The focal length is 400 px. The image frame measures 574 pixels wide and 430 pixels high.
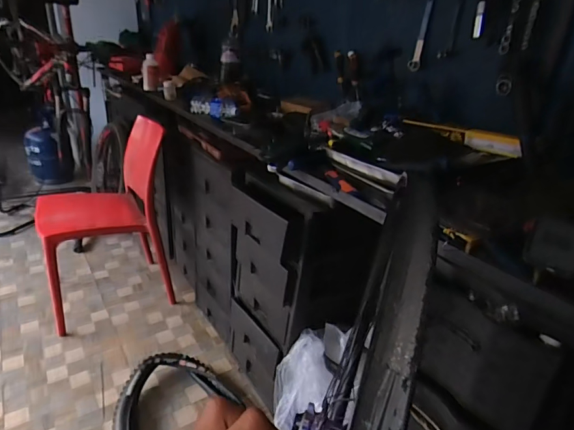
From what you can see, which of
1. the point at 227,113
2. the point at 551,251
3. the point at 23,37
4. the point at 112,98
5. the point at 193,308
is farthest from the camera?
the point at 112,98

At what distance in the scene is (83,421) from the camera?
126.9 cm

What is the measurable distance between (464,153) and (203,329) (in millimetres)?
1284

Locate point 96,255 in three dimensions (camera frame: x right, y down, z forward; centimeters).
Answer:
(-105.4, 22.5, 218.4)

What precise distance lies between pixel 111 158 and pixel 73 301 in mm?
1108

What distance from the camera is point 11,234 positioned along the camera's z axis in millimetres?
2310

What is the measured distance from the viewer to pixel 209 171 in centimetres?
141.8

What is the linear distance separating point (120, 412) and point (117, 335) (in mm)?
428

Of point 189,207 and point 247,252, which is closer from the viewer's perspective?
point 247,252

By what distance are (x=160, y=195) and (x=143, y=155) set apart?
352 mm

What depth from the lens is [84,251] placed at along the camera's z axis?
221.8cm

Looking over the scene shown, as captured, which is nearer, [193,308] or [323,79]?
[323,79]

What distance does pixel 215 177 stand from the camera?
1366mm

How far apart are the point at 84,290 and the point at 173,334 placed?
0.57 metres

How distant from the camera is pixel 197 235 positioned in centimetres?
168.0

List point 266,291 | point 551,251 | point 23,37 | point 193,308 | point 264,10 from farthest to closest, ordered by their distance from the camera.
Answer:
point 23,37 → point 193,308 → point 264,10 → point 266,291 → point 551,251

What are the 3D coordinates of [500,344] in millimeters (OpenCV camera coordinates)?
(321, 194, 606)

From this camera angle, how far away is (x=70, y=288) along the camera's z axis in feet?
6.32

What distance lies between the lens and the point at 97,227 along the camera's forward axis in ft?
6.05

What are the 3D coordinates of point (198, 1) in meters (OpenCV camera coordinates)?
(-0.472, -1.132, 2.090)

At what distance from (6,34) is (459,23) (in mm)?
2459

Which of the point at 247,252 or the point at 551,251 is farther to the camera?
the point at 247,252

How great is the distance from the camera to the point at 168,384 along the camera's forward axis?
1447 millimetres
